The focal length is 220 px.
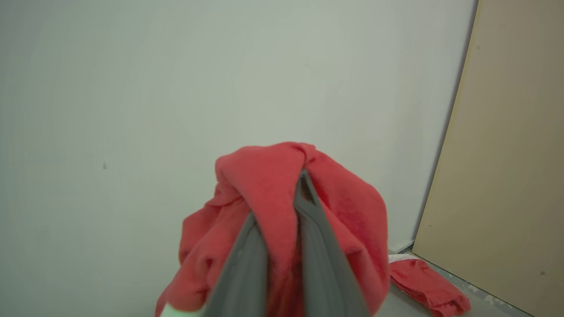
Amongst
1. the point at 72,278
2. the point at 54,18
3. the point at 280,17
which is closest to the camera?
the point at 54,18

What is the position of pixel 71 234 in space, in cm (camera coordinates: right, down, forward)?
(-32.4, 12.9, 32.1)

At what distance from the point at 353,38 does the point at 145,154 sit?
55.3 cm

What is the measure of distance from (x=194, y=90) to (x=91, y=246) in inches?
12.32

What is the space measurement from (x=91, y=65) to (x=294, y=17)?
38.7 cm

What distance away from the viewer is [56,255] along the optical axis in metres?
0.31

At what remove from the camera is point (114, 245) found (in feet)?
1.19

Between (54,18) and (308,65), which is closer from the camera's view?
(54,18)

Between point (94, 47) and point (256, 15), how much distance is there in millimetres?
283

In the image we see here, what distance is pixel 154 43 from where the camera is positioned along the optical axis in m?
0.34

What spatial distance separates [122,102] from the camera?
0.33 metres

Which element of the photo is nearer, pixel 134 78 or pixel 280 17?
pixel 134 78

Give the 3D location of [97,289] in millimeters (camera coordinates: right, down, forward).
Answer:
(-315, 238, 356)

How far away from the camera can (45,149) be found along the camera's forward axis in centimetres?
28.7

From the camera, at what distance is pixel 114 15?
303 millimetres

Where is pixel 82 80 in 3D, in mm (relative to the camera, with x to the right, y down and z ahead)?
(-283, -102, 298)

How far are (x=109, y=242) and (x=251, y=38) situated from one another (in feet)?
1.48

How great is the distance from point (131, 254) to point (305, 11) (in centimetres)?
60.3

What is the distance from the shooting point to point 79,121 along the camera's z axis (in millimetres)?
305

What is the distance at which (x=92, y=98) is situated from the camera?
310mm

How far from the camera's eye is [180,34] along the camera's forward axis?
0.36 m

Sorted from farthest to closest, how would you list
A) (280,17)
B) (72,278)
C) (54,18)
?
1. (280,17)
2. (72,278)
3. (54,18)

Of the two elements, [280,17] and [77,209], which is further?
[280,17]
